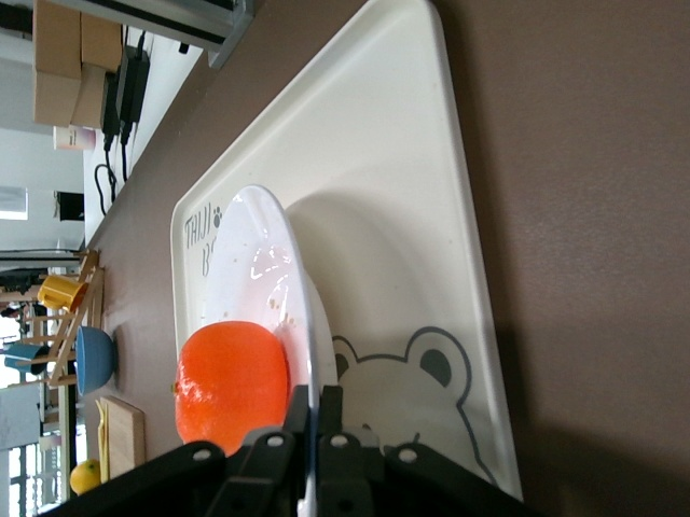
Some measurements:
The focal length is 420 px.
Q1. What distance separates the surface at 621,108 from the camera? Answer in a sentence.
A1. The depth is 126 millimeters.

Q2. Does the camera see the surface at 349,378 from a shorter distance than the tray at 410,215? Write 1 for yes and 0 for no.
A2. 0

Q3. How far away does the plate at 260,260 sit from the point where this was shot? Answer in a sentence.
A3. Its depth is about 235 millimeters.

Q4. Which of the surface at 217,341 or the surface at 625,407 is the shorter distance from the camera? Answer in a sentence.
A4. The surface at 625,407 is nearer.

Q5. the depth at the orange at 232,381? Answer in a sentence.
A5. Its depth is about 192 millimeters.

Q6. Which is the more faraway one, the surface at 202,176 or the surface at 201,421? Answer in a sentence.
A6. The farther one is the surface at 202,176.

Q7. How far away does the surface at 189,102 sit from the point where this was shot? Tell me briefly.
A7. 457 millimeters.

